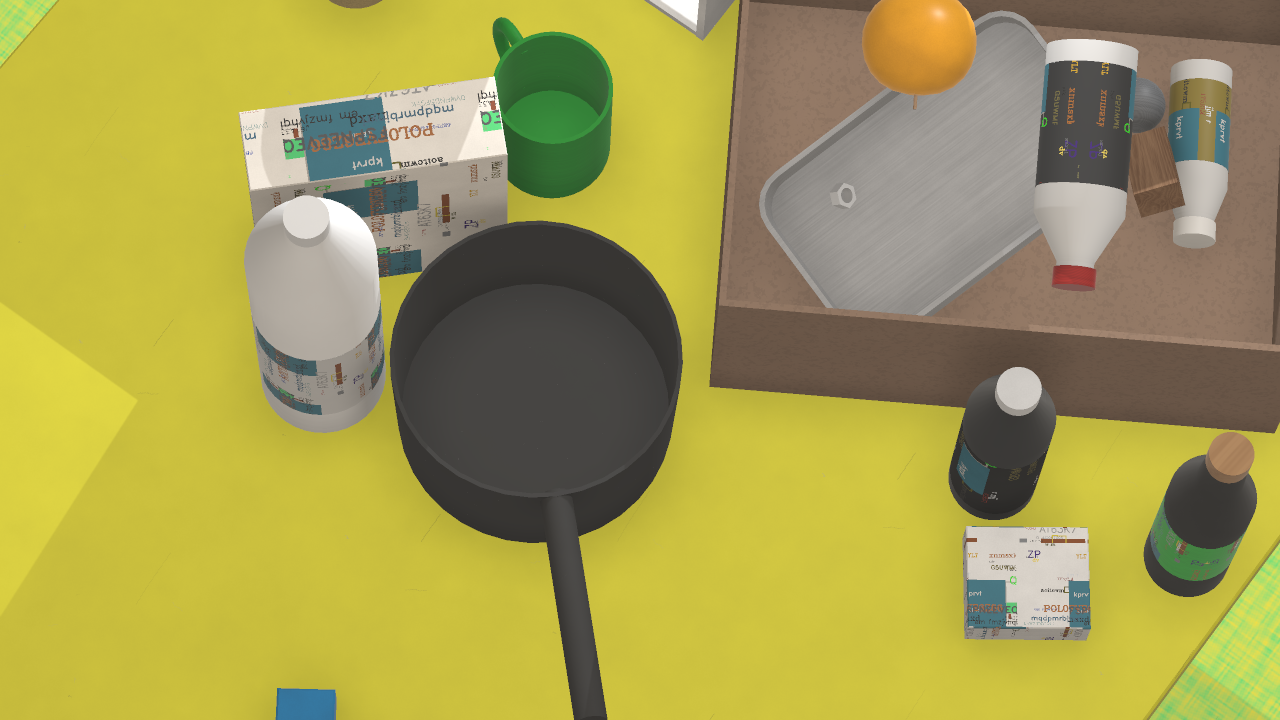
the box at (388, 164) depth from viewpoint:
3.32 m.
camera depth of the bottle at (316, 313):
3.25 m.
the surface at (1181, 531) observed depth:
3.33 m.
the surface at (442, 624) distance from viewpoint:
3.43 m.
